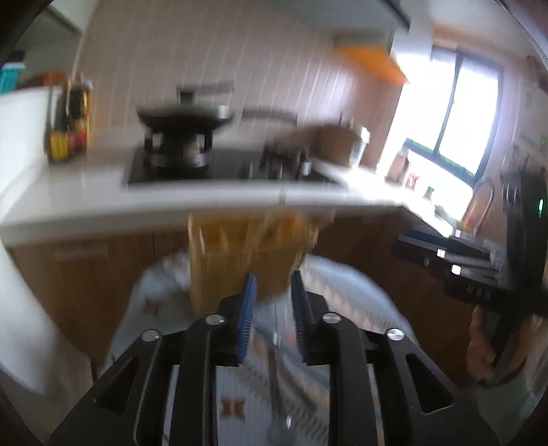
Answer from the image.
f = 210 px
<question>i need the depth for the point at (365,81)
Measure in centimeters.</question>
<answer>105.8 centimeters.</answer>
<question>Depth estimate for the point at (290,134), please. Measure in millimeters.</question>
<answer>1061 millimeters.</answer>
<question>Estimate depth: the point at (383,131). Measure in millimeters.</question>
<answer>1222 millimeters.</answer>
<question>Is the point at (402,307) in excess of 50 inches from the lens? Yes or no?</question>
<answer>No.</answer>
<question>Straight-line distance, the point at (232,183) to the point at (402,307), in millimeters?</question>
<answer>1044 millimeters.</answer>
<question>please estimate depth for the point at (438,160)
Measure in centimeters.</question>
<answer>113.1 centimeters.</answer>
